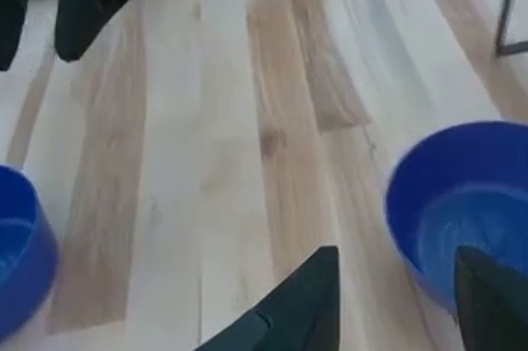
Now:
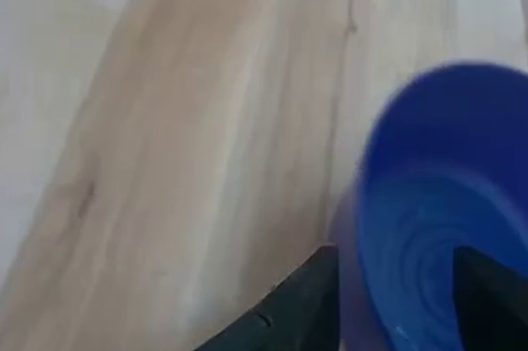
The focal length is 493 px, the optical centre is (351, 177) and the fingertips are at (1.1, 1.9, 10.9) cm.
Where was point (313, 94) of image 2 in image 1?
[368, 193]
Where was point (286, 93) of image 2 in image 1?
[355, 200]
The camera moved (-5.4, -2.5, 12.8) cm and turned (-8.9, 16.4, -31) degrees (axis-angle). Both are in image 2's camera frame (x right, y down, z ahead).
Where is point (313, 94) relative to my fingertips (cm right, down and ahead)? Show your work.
Same point in image 1: (368, 193)
Lens distortion: small
Without the rotation = (368, 193) rotated by (8.9, -16.4, 31) degrees = (240, 87)
Shift in x = 240 − 313 = -73 px
Pixels from centre = 240 − 351 = -111 px
Depth = (focal length × move right − pixels from centre × move ahead) / shift = (493 × (-5.4) − (-111) × 12.8) / (-73) = (-2662.2 − (-1420.8)) / (-73) = -1241.4 / (-73) = 17.0 cm
Right of the camera = (x − centre x) × depth / focal length = (313 − 351) × 17.0 / 493 = -1.3 cm
Down from the camera = (y − centre y) × depth / focal length = (94 − 177) × 17.0 / 493 = -2.9 cm
From the fingertips = (right, down, depth) − fingertips = (-1.3, -2.9, 17.0) − (1.1, 1.9, 10.9) = (-2.4, -4.8, 6.1) cm
Between the fingers? no
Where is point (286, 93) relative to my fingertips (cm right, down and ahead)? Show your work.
Same point in image 1: (355, 200)
Lens distortion: small
Without the rotation = (355, 200) rotated by (8.9, -16.4, 31) degrees = (225, 86)
Shift in x = 225 − 286 = -61 px
Pixels from centre = 225 − 351 = -126 px
Depth = (focal length × move right − pixels from centre × move ahead) / shift = (493 × (-5.4) − (-126) × 12.8) / (-61) = (-2662.2 − (-1612.8)) / (-61) = -1049.4 / (-61) = 17.2 cm
Right of the camera = (x − centre x) × depth / focal length = (286 − 351) × 17.2 / 493 = -2.3 cm
Down from the camera = (y − centre y) × depth / focal length = (93 − 177) × 17.2 / 493 = -2.9 cm
From the fingertips = (right, down, depth) − fingertips = (-2.3, -2.9, 17.2) − (1.1, 1.9, 10.9) = (-3.4, -4.8, 6.3) cm
Between the fingers? no
